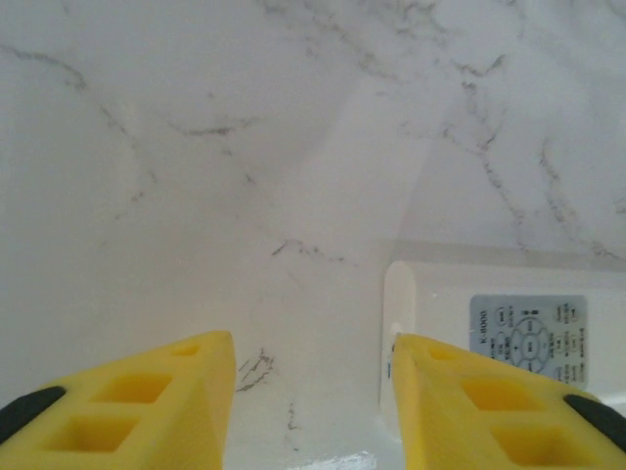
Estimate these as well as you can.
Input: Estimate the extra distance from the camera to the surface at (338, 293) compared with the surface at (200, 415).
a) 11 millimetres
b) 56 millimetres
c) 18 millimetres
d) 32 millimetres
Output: b
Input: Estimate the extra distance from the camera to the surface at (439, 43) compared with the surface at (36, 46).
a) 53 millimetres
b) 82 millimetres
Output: a
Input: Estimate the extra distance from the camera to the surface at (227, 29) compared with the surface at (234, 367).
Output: 21 millimetres
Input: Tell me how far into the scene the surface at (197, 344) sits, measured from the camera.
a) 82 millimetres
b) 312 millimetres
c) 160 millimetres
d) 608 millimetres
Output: a
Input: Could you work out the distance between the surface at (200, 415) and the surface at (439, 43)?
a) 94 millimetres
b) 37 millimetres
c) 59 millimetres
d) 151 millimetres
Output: d
